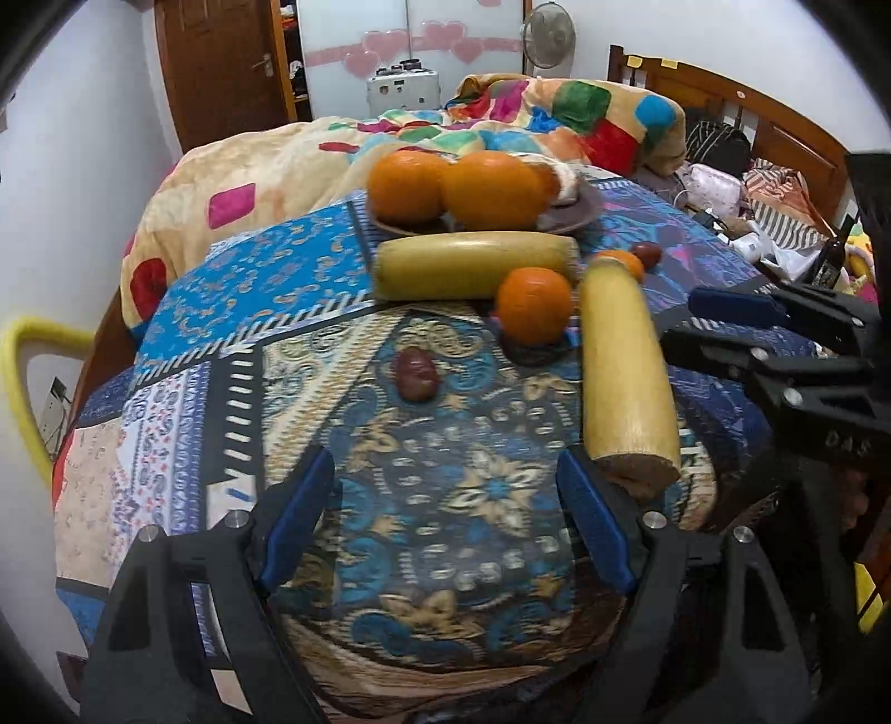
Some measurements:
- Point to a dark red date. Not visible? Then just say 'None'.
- (415, 373)
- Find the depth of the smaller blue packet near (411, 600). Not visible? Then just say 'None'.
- None
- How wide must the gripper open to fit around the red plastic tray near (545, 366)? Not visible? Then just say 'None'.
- None
